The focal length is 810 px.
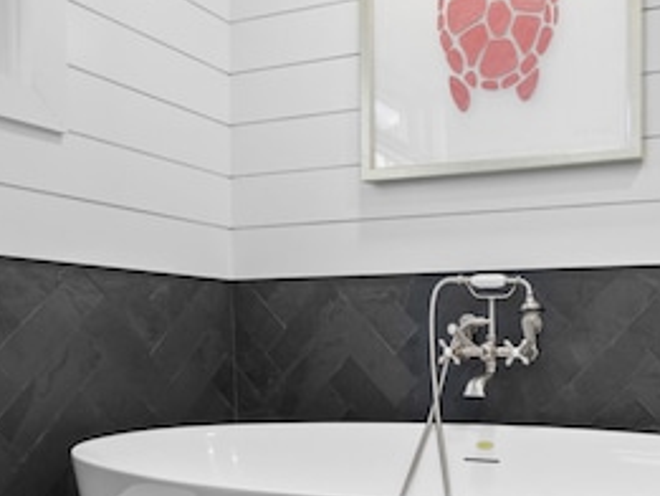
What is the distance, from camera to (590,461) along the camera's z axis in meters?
1.84

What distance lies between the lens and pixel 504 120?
224 cm

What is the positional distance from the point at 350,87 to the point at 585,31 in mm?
740

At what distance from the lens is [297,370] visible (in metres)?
2.54

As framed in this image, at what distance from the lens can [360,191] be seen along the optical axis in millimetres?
2496

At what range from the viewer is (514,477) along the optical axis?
1952 millimetres

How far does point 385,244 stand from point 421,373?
0.40 metres

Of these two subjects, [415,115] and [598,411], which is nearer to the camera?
[598,411]

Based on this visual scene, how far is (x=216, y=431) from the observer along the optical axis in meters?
2.19

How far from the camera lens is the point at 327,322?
2.50 meters

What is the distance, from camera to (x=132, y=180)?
2416mm

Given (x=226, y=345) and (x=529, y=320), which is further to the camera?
(x=226, y=345)

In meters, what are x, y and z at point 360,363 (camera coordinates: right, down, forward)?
(0.09, 0.34, 2.42)

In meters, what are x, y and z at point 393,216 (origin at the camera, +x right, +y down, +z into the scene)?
(0.19, -0.09, 2.42)

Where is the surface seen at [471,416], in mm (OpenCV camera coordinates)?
(393, 468, 2214)

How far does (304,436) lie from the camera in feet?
7.20

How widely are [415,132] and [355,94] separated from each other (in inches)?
10.2

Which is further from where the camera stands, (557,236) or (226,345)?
(226,345)

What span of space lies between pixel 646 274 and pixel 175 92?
146cm

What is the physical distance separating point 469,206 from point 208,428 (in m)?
0.92

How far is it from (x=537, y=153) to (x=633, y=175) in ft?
0.89
